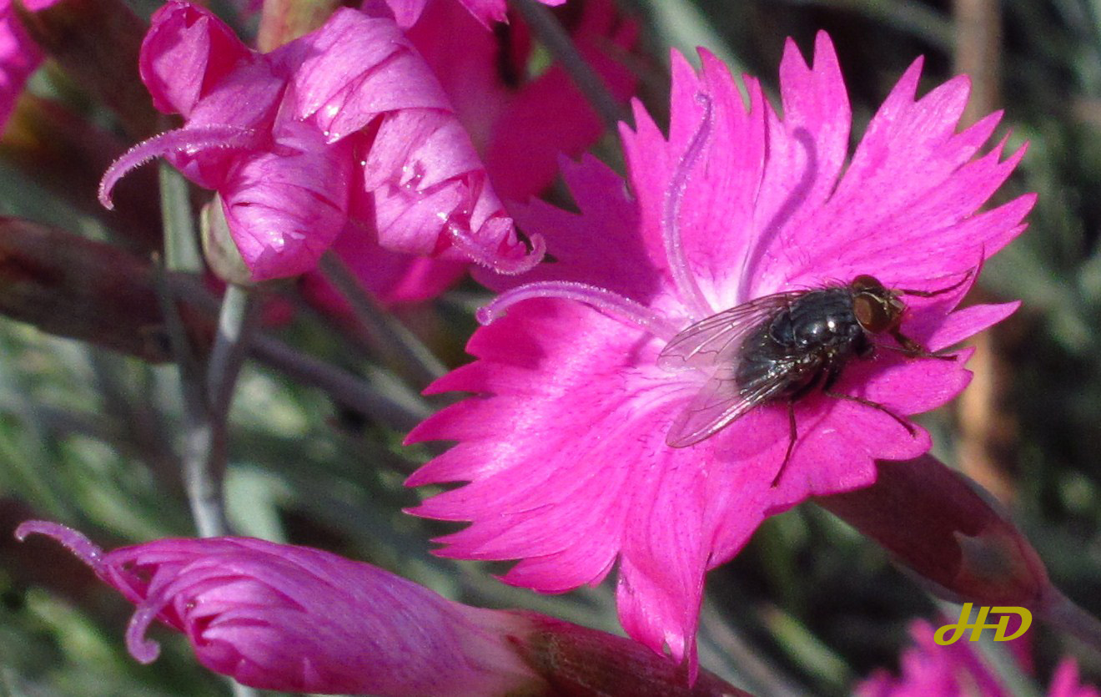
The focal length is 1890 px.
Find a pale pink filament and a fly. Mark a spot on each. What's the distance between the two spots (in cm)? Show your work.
Pale pink filament: pixel (675, 218), depth ≈ 6.3 cm
Fly: pixel (785, 351), depth ≈ 6.1 cm
Difference across the image ≈ 0.6 cm
Depth difference = 6.3 − 6.1 = 0.2 cm
Straight-line distance = √(difference across the image² + depth difference²) = √(0.6² + 0.2²) = 0.6 cm
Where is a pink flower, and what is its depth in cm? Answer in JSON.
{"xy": [357, 625], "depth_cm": 5.3}
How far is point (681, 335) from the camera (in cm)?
6.3
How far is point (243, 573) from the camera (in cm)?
5.2
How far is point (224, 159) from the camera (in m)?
0.056
